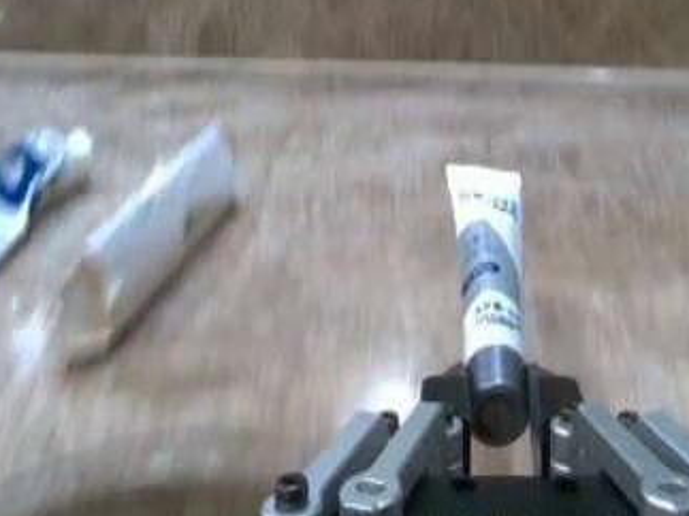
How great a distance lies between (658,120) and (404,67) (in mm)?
228

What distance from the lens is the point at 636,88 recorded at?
540 millimetres

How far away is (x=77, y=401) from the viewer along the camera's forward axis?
378 mm

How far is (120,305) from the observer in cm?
39.4

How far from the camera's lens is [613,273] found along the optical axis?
38.3 centimetres

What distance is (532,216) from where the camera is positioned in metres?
0.434

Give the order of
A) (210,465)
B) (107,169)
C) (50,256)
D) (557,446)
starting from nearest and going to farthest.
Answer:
(557,446)
(210,465)
(50,256)
(107,169)

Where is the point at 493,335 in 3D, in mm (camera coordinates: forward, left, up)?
(212, -46, -18)

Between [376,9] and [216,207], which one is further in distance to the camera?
[376,9]

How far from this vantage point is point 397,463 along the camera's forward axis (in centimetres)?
14.9

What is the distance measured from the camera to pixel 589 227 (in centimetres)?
41.8

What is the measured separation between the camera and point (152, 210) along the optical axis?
1.359 ft

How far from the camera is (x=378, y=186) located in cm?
48.6

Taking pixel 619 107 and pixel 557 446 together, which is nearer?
pixel 557 446

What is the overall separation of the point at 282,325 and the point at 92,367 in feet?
0.320

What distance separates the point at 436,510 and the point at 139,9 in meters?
0.634

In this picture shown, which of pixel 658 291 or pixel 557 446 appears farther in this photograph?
pixel 658 291

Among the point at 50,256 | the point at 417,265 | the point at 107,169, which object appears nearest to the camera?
the point at 417,265

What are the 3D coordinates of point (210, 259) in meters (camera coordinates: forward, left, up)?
(0.451, 0.080, 0.000)

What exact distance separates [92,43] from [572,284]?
0.540m

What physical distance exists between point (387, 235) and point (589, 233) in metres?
0.126

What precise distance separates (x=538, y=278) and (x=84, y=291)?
0.246 metres

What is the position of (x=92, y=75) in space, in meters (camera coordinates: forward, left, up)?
(0.710, 0.238, 0.133)
